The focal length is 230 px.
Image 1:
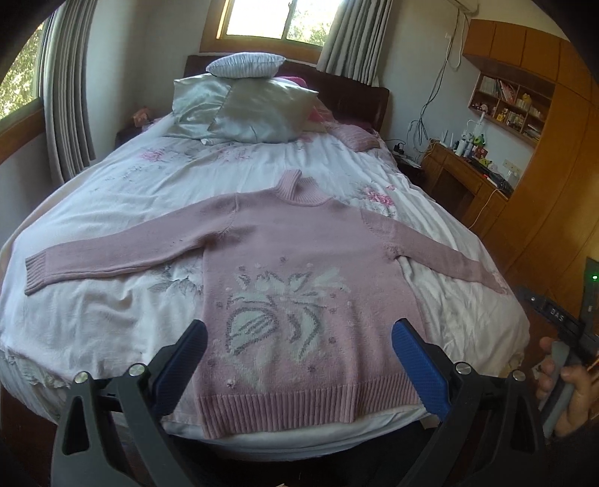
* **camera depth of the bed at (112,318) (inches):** 11.0
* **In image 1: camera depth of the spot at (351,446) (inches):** 13.5
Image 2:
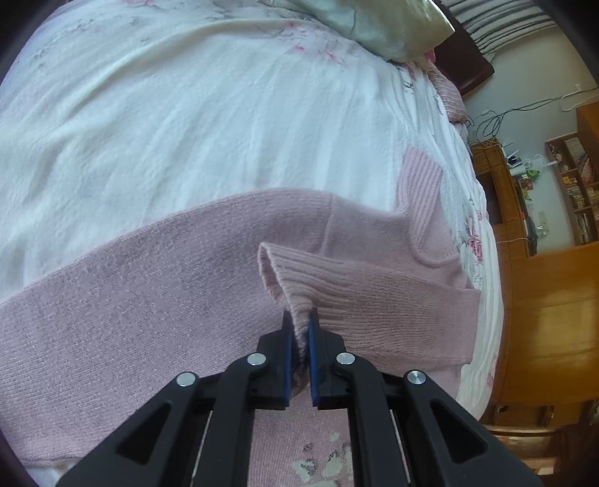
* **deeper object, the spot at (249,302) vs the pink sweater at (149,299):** spot at (249,302)
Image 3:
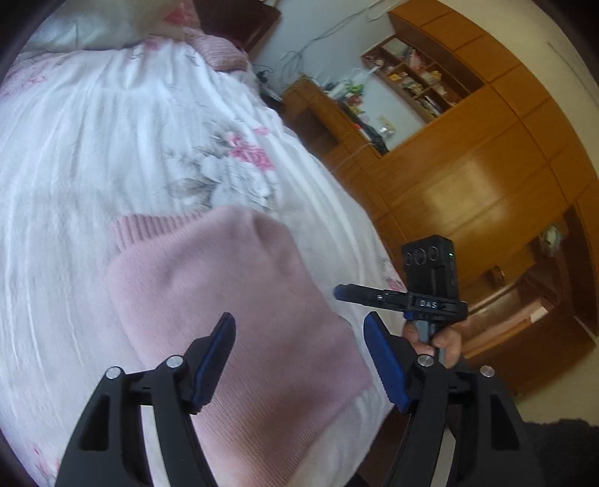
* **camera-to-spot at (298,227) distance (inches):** 16.5
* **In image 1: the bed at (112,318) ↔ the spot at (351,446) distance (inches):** 20.3
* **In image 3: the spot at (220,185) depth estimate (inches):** 12.6
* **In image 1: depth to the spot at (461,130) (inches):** 75.7
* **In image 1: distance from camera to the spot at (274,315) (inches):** 14.7
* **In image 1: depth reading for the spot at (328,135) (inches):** 48.1
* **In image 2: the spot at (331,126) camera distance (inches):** 9.2
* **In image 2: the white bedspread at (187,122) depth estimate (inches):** 5.8
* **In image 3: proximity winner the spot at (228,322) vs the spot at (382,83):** spot at (228,322)
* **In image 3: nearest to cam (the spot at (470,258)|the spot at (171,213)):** spot at (171,213)
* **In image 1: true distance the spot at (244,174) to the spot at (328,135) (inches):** 30.2
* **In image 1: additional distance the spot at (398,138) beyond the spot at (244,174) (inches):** 53.3
